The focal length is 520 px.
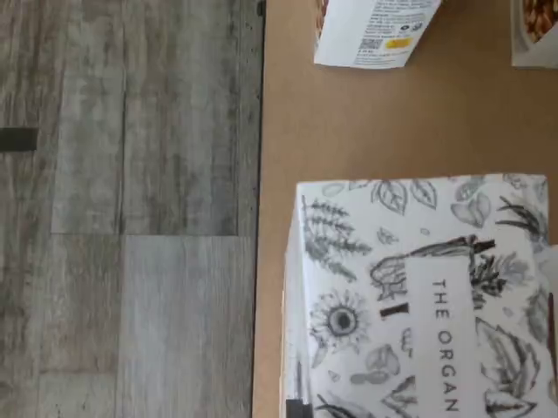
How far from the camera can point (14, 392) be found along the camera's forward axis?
0.37 meters

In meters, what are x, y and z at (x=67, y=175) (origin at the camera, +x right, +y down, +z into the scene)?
(-0.162, -0.032, 0.393)

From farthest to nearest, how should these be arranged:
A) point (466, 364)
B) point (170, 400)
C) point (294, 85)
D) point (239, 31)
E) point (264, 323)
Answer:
point (239, 31) → point (170, 400) → point (294, 85) → point (264, 323) → point (466, 364)

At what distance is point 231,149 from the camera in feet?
1.32

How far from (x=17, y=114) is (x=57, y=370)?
19.2 cm

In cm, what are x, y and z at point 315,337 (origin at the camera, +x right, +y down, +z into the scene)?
(0.7, 2.9, 12.9)

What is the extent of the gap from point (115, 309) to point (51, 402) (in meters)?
0.07

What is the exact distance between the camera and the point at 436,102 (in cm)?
33.3

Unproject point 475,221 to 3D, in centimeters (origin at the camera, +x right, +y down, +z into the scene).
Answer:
(4.8, 0.1, 13.4)

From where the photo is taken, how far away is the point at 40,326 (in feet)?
1.23

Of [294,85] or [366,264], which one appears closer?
[366,264]

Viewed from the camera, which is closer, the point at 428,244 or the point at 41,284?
the point at 428,244

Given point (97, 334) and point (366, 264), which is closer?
point (366, 264)

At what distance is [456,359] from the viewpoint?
126mm

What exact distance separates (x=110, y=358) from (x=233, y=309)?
3.61 inches

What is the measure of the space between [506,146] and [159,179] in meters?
0.24

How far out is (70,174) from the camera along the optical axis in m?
0.39

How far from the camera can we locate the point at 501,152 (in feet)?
1.08

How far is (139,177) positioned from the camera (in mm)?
395

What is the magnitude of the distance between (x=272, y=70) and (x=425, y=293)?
23.8cm

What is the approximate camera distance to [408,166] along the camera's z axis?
32.6 centimetres

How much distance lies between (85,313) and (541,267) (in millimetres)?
325

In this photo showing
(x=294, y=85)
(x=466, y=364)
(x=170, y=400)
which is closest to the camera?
(x=466, y=364)
